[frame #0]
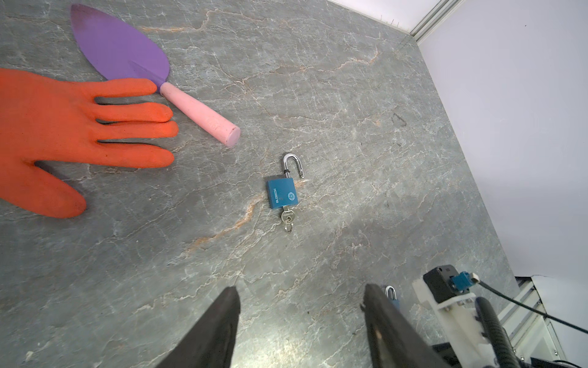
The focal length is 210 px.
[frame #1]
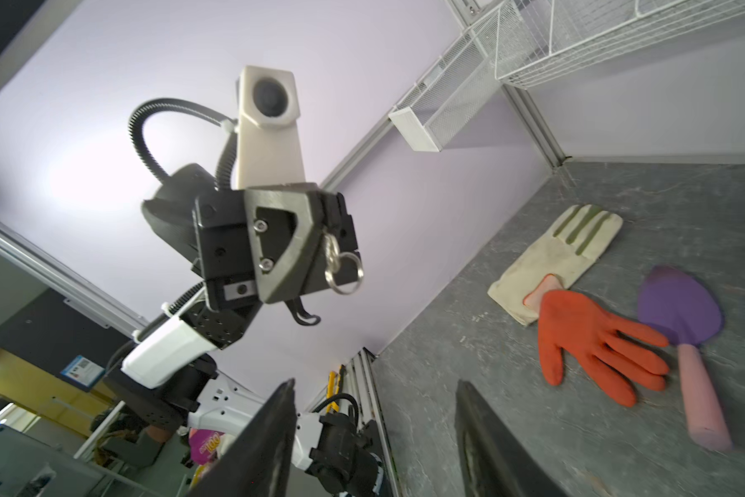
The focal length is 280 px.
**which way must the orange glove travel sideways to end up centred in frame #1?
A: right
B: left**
B: left

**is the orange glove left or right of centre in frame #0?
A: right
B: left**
B: left

